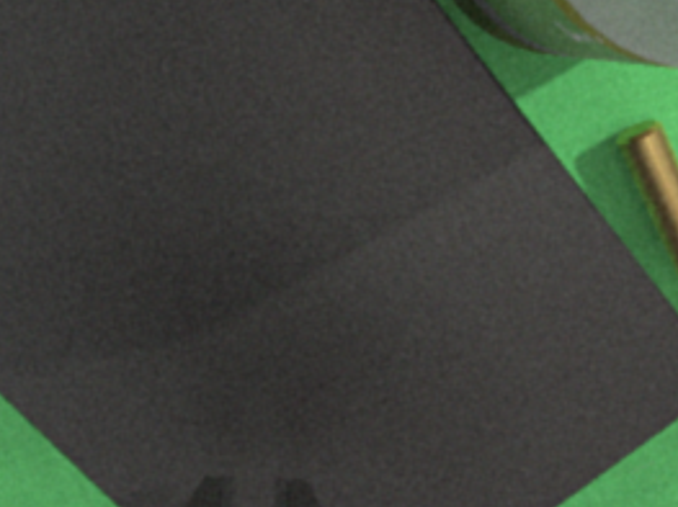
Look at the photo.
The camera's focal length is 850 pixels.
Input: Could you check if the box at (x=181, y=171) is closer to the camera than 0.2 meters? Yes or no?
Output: Yes
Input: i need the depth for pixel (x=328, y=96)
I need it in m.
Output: 0.124 meters, roughly.
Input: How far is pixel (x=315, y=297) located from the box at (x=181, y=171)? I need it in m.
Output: My estimate is 0.028 meters.
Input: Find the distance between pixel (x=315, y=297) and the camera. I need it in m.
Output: About 0.132 meters from the camera.
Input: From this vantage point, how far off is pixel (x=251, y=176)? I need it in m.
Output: Pixel (x=251, y=176) sits about 0.126 meters away.
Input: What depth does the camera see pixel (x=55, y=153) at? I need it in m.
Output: Its depth is about 0.122 meters.
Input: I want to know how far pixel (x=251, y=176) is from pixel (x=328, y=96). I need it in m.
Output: Around 0.016 meters, point to point.
